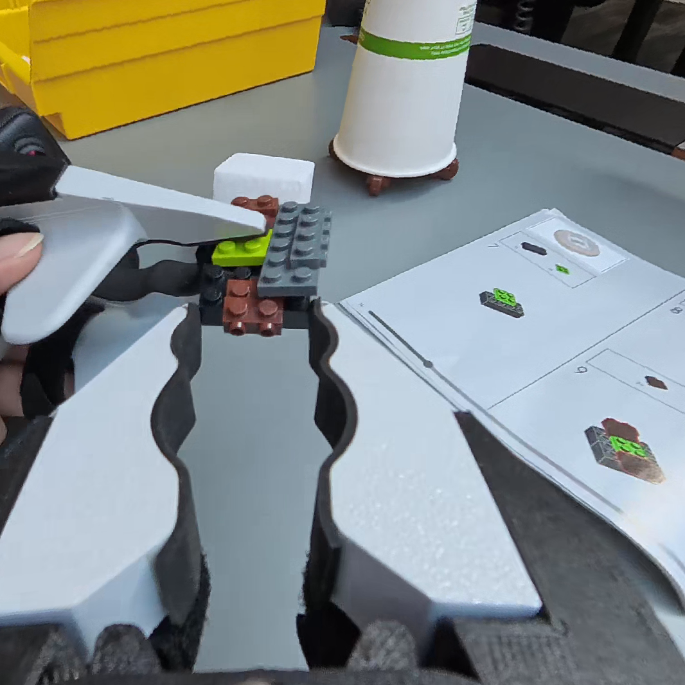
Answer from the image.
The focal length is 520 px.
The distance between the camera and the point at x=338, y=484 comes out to 8.0 cm.
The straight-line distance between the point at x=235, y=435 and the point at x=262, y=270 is 10.4 cm.
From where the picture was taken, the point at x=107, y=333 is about 17.3 cm away.
